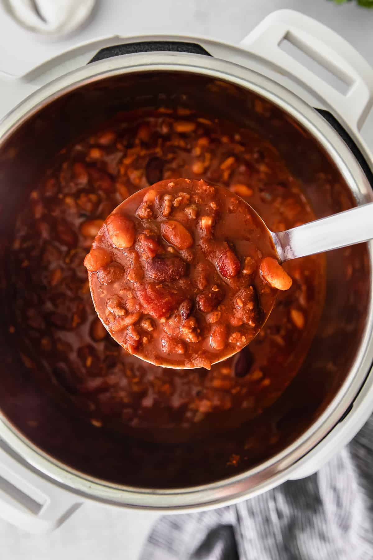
[request] Say how far the black rubber grip on pot @ [149, 49] is from the kidney bean @ [166, 268]. In meters, please.
[reply] 0.122
[request] Say how far pixel [122, 427] is from pixel [204, 0]. In meters, please.
[reply] 0.281
[request] Say how far pixel [89, 144] is from pixel [136, 168]. In meters, please.
[reply] 0.032
[request] For this photo, is pixel [122, 427] or the kidney bean @ [166, 268] closer to the camera?
[reply] kidney bean @ [166, 268]
[request] What distance is the black rubber grip on pot @ [149, 49] from the camera at? In meters, please.
[reply] 0.350
[request] How far away from the viewer does pixel [89, 144] sit? In meters, please.
[reply] 0.401
